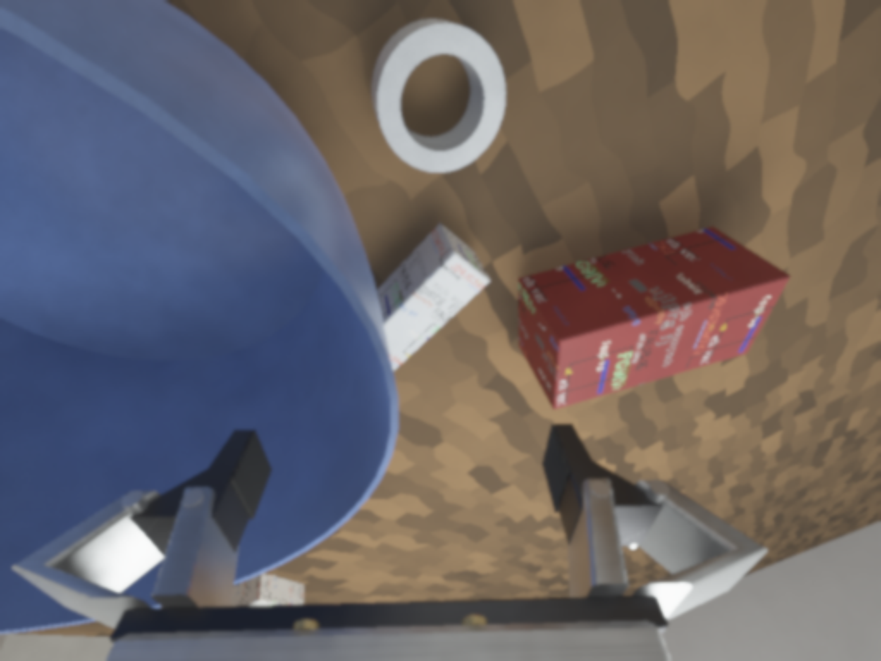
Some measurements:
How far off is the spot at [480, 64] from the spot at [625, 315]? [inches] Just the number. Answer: 5.1
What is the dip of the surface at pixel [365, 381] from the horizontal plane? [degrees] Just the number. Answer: 87
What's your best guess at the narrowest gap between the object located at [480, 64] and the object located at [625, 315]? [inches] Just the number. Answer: 3.3
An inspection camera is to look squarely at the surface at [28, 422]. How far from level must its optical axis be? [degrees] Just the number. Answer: 8
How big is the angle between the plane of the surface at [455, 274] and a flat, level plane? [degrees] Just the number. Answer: 0
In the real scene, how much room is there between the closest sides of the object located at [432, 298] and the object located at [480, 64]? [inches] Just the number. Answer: 1.3
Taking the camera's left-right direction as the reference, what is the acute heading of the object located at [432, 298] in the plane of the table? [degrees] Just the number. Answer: 45
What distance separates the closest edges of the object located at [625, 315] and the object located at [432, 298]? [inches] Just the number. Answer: 1.4
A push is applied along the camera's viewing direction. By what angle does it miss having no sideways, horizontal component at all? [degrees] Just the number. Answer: 43
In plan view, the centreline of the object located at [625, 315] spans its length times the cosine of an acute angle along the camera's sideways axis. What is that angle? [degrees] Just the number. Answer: 9
